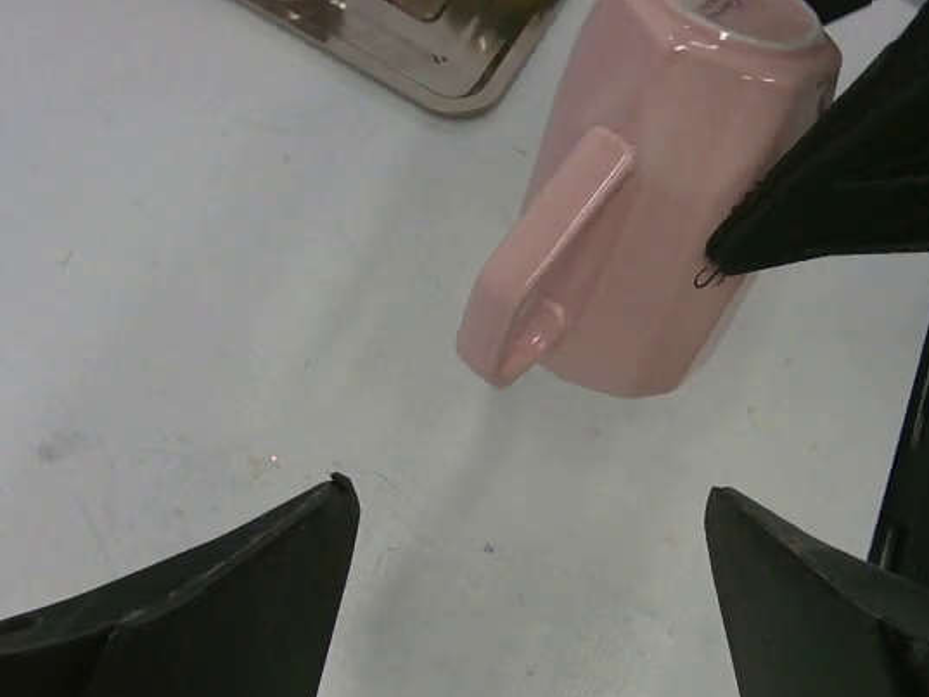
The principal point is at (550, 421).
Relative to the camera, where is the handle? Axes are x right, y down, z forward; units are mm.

(-9, -28, 175)

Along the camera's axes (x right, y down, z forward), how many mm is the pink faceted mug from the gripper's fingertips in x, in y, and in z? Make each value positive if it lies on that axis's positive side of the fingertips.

(37, -94, 10)

